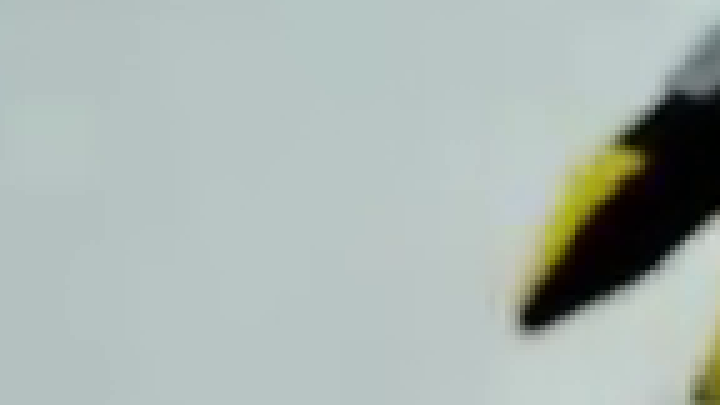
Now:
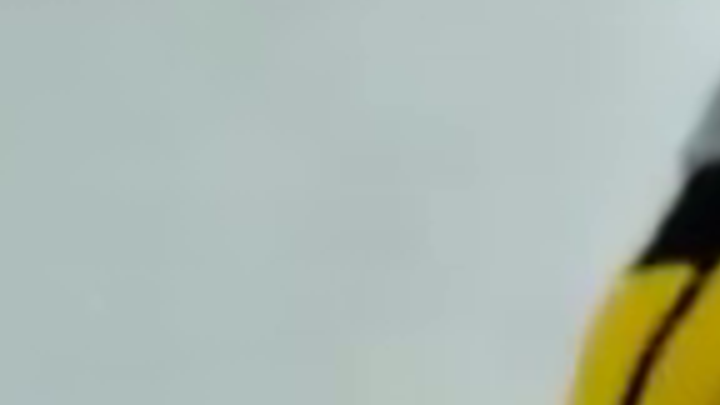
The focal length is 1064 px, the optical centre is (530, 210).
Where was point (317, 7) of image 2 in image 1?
[474, 127]
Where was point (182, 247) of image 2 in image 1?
[386, 306]
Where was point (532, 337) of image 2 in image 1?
[652, 404]
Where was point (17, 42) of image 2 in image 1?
[210, 109]
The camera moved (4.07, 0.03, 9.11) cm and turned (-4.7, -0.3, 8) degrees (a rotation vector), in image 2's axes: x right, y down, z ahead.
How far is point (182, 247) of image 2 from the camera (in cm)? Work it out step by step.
Match in image 1: (386, 306)
Lens distortion: too large to triangulate
Depth by eye ~ 23.8 cm
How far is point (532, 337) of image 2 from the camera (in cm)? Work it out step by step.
Match in image 1: (652, 404)
Lens distortion: small
Corrected for the turn = (652, 404) rotated by (4.7, 0.3, -8) degrees = (676, 296)
Disparity in x = 676 - 532 = 144 px
Pixels from centre = 676 - 530 = 146 px
Depth = (focal length * move right - pixels from centre * move ahead) / disparity = (1064 * 4.07 - 146 * 9.11) / 144 = (4330.48 - 1330.06) / 144 = 3000.42 / 144 = 20.8 cm
